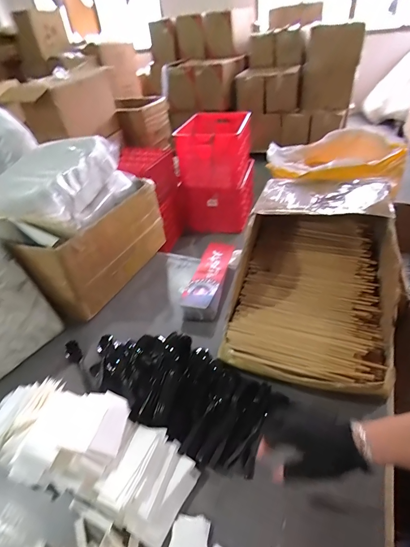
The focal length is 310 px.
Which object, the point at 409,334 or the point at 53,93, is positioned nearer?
the point at 409,334

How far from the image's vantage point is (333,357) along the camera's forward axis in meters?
0.54

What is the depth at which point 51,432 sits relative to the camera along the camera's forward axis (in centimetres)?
44.5

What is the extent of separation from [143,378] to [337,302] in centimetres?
42.7

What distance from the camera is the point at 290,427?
408 millimetres

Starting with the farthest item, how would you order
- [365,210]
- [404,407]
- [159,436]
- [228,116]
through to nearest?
1. [228,116]
2. [404,407]
3. [365,210]
4. [159,436]

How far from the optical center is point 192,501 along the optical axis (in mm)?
438

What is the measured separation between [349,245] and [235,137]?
1.32 metres

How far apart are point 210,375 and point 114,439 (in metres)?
0.21

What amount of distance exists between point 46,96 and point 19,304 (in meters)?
1.42

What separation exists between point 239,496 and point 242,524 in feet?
0.11

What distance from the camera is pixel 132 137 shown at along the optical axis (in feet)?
7.31

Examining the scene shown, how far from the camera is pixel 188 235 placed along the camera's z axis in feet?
7.78

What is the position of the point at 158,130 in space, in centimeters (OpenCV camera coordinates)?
(-33.1, -103.0, 225.9)

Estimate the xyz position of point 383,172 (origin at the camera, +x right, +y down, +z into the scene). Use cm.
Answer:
(45.1, -25.3, 77.3)

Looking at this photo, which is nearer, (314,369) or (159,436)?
(159,436)

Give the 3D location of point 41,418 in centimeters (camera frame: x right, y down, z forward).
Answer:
(-25.3, 22.5, 47.6)

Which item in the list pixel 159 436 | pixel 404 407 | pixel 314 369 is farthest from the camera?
pixel 404 407

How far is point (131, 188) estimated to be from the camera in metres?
0.93

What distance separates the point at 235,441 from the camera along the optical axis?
0.49 m

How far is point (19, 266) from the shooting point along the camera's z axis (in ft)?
2.25

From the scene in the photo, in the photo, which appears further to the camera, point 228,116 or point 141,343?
point 228,116

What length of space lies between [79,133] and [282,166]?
1.43 meters
